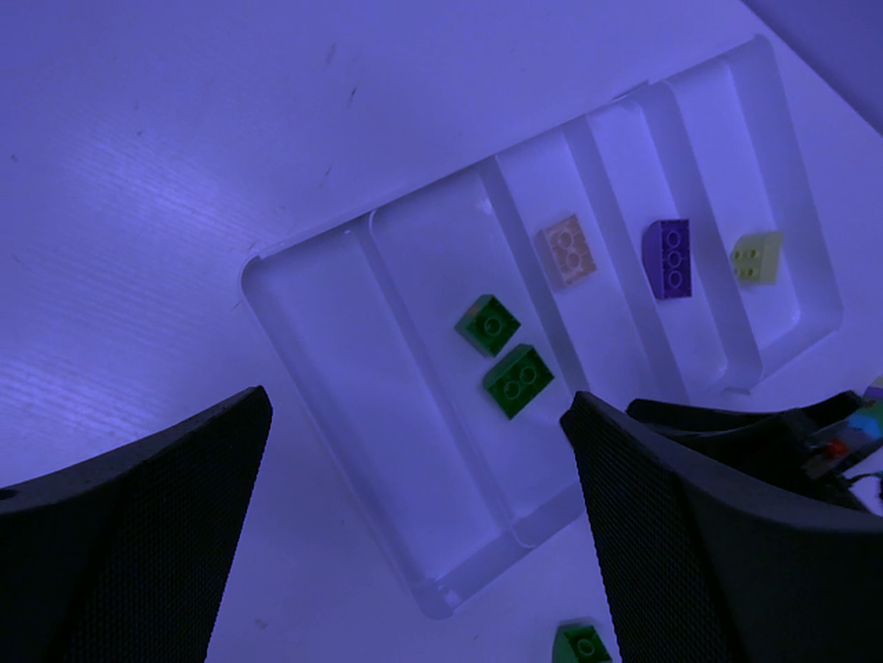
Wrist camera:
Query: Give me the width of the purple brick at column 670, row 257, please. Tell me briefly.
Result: Looks like 39 millimeters.
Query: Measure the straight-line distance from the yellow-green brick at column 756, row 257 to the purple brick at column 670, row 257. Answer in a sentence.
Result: They're about 86 millimeters apart.
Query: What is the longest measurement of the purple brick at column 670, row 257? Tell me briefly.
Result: Somewhere around 63 millimeters.
